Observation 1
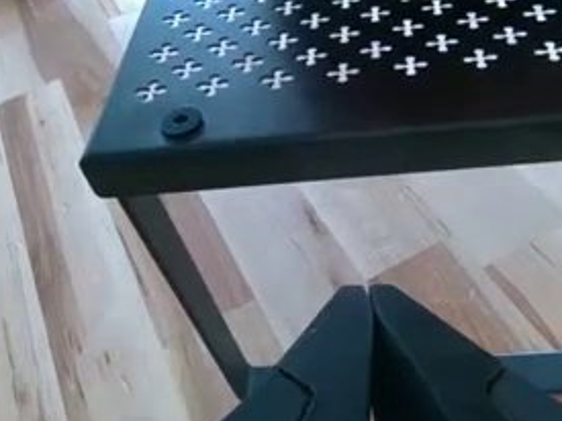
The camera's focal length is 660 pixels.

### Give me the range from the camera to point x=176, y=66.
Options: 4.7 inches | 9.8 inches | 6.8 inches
6.8 inches

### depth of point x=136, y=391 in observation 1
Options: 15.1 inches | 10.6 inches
10.6 inches

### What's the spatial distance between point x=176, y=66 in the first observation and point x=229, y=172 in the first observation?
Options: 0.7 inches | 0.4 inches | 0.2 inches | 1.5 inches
1.5 inches

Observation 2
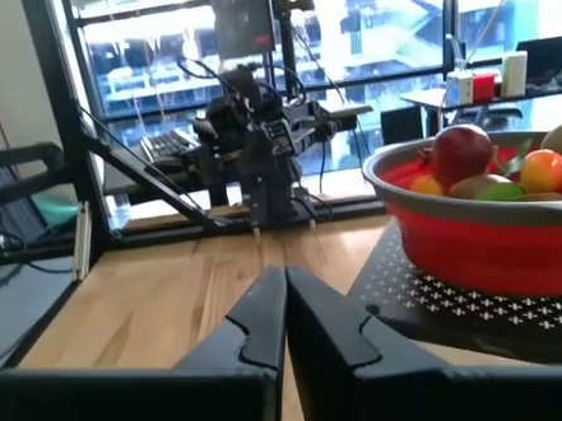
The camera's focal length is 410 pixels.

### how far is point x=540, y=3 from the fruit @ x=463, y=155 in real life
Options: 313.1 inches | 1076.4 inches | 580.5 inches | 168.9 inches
168.9 inches

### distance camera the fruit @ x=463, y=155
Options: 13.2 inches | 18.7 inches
13.2 inches

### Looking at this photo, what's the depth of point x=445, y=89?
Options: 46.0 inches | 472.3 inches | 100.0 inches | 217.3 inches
100.0 inches

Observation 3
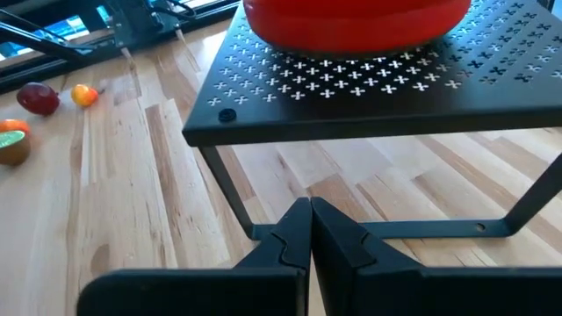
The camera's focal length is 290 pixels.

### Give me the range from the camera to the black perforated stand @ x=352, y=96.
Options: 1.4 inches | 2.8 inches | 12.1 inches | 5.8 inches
5.8 inches

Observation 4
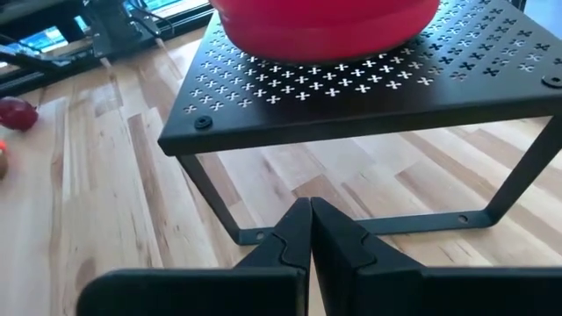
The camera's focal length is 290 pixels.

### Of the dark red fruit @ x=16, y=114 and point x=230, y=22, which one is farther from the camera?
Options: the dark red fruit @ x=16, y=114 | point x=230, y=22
the dark red fruit @ x=16, y=114

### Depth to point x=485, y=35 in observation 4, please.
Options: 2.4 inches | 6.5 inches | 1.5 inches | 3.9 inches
6.5 inches

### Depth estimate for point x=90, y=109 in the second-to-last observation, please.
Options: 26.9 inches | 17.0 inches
17.0 inches

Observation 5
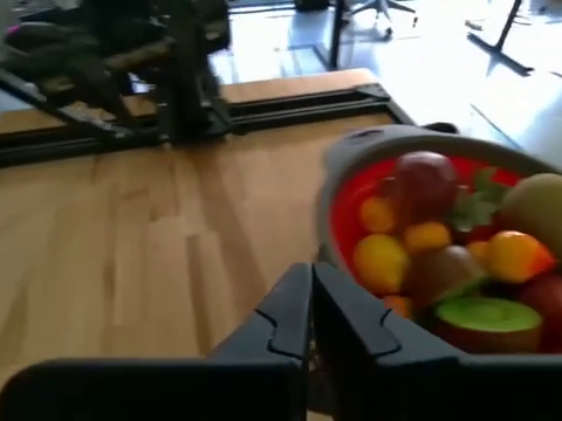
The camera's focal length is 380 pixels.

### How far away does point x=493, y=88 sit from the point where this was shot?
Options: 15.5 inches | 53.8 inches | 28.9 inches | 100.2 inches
100.2 inches

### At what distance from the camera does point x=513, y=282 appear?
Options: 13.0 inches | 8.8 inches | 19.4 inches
8.8 inches

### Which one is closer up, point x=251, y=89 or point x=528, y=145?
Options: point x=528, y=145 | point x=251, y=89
point x=251, y=89

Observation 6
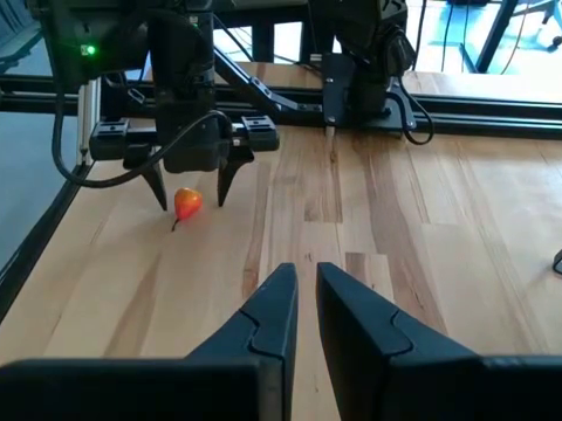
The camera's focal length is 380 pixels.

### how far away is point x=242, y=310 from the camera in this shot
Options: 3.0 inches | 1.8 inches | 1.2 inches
3.0 inches

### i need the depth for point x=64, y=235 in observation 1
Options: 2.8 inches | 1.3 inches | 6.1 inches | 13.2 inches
13.2 inches

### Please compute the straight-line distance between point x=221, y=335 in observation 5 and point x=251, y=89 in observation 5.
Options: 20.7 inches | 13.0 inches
20.7 inches

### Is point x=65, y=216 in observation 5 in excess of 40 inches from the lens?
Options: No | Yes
No

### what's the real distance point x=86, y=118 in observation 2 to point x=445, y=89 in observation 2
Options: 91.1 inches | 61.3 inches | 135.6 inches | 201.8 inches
91.1 inches

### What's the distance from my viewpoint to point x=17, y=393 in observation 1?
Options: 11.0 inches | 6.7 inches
11.0 inches

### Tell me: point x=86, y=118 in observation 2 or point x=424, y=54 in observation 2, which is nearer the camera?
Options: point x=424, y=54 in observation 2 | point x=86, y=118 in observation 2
point x=86, y=118 in observation 2

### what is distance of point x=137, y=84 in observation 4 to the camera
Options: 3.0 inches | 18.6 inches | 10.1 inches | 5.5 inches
18.6 inches

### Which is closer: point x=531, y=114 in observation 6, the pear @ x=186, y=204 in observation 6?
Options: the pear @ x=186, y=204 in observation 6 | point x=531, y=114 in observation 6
the pear @ x=186, y=204 in observation 6

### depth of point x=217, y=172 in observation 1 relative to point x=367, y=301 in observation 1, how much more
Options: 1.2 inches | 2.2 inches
2.2 inches

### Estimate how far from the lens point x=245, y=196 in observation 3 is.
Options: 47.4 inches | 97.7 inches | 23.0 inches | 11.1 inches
11.1 inches

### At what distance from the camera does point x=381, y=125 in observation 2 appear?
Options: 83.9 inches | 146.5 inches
146.5 inches

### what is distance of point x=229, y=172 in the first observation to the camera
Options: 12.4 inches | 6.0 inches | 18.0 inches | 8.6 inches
6.0 inches

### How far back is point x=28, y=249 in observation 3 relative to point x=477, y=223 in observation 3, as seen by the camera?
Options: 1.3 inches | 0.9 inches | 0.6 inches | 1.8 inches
1.8 inches

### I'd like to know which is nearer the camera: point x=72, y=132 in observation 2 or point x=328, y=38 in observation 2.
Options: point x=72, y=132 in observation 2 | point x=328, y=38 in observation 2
point x=72, y=132 in observation 2

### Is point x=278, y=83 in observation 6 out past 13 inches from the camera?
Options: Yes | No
Yes

